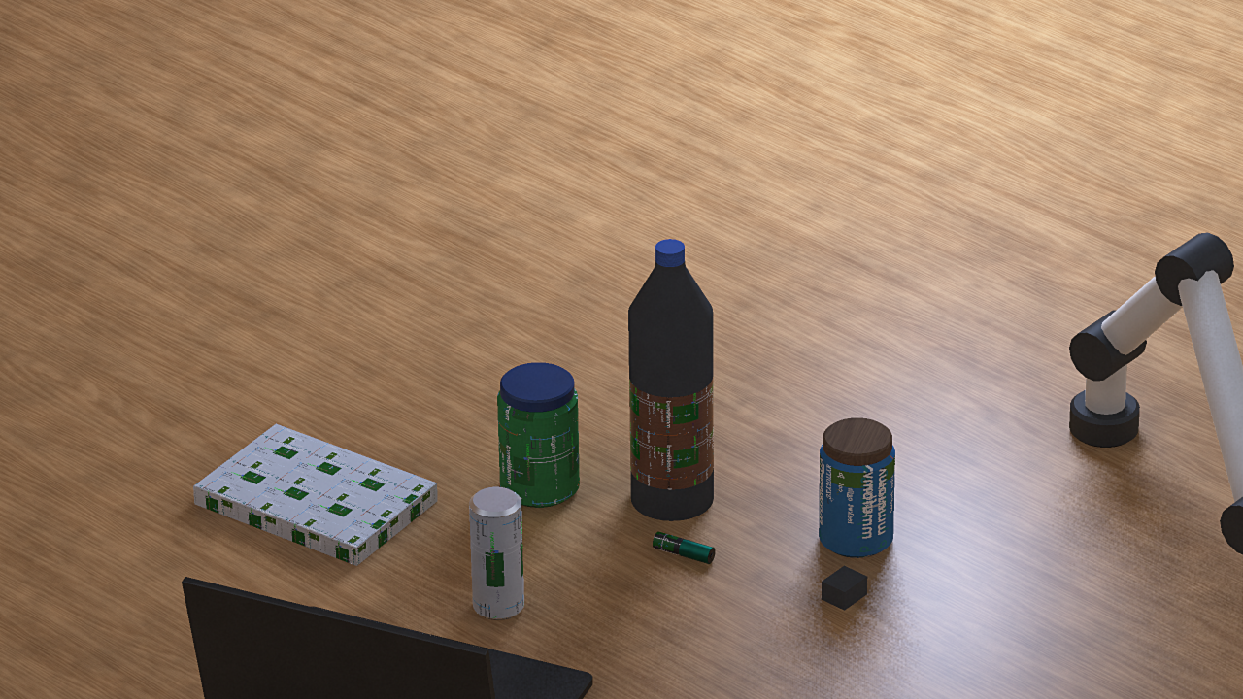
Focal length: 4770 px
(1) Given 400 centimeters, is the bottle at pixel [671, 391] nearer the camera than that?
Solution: No
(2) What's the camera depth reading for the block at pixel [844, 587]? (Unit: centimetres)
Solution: Approximately 488 centimeters
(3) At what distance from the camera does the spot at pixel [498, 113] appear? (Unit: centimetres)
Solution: Approximately 578 centimeters
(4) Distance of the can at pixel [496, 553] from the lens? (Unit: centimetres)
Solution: Approximately 483 centimeters
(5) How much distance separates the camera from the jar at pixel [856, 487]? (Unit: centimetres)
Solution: Approximately 491 centimeters
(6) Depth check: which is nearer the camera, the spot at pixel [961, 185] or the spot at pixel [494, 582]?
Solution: The spot at pixel [494, 582]
